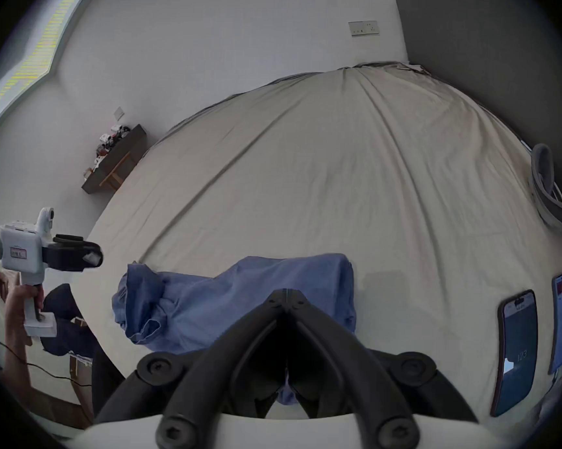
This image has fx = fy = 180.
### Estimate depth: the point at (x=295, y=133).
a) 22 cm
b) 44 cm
b

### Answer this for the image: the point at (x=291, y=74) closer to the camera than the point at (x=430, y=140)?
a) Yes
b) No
b

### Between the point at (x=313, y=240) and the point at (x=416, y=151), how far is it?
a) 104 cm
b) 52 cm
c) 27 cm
c

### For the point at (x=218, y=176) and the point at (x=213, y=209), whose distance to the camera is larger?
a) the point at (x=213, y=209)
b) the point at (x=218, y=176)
b

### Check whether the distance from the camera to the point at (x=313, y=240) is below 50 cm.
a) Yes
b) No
a

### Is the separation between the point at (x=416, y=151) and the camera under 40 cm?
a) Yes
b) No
a

